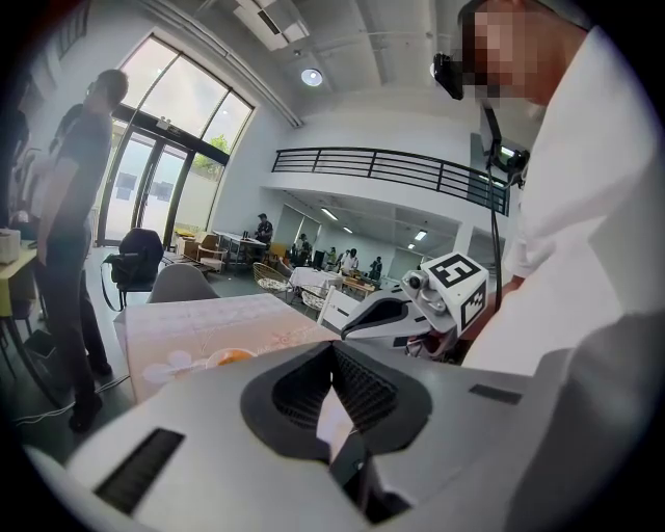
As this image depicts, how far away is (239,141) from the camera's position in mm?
3204

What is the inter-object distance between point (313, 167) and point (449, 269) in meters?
4.596

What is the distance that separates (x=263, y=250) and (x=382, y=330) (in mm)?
4094

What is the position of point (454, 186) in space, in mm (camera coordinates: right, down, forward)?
(2586, -1672, 2639)

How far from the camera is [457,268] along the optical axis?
0.168 metres

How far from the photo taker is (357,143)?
3.390 m

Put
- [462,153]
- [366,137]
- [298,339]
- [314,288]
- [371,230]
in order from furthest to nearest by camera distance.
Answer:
[371,230]
[366,137]
[462,153]
[314,288]
[298,339]

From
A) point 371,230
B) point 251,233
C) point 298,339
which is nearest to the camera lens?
point 298,339

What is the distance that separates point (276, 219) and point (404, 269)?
16.673ft

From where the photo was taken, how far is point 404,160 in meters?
3.012

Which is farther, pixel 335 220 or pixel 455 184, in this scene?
pixel 335 220

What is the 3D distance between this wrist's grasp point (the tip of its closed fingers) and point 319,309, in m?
1.549

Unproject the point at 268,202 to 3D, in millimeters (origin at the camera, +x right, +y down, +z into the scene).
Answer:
(-2086, -2052, 4704)

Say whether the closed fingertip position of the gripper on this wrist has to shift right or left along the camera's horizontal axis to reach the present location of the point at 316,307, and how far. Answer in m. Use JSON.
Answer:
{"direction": "left", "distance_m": 0.181}

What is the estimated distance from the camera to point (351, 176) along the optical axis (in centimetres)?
342.0

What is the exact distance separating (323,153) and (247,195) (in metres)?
2.469

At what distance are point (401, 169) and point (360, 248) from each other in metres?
3.370

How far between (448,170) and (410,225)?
189.0 cm

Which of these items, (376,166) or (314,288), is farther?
(376,166)

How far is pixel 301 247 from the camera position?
19.444 ft

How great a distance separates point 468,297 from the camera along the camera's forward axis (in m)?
0.139

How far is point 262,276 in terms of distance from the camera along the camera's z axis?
6.344 feet

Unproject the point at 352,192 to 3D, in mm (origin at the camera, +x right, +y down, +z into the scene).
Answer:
(460, -1668, 3412)

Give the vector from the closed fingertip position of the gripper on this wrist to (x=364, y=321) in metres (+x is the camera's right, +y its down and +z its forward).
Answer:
(0.033, 0.021, 0.087)

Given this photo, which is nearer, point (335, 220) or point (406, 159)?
point (406, 159)

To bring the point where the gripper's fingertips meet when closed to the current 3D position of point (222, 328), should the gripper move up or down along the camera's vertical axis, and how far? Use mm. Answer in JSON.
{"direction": "down", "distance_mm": 164}

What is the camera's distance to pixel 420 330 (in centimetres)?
15.6
